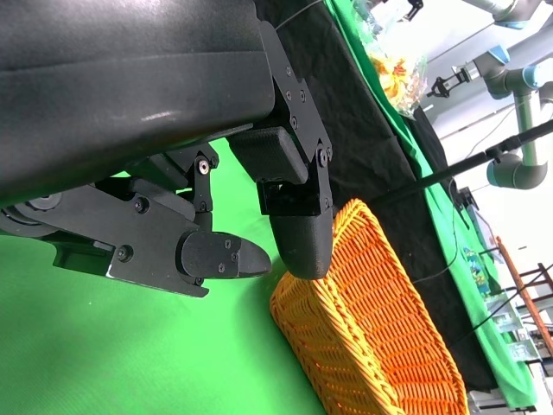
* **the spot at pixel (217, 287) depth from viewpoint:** 28 centimeters.
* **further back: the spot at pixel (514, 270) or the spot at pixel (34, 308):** The spot at pixel (514, 270).
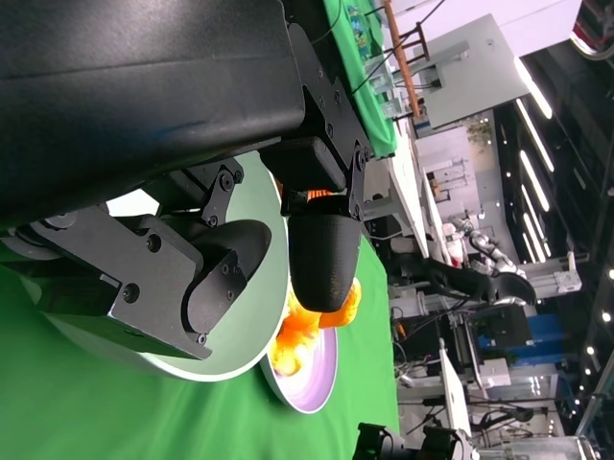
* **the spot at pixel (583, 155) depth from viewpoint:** 476 centimeters.
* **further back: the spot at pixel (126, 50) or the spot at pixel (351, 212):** The spot at pixel (351, 212).
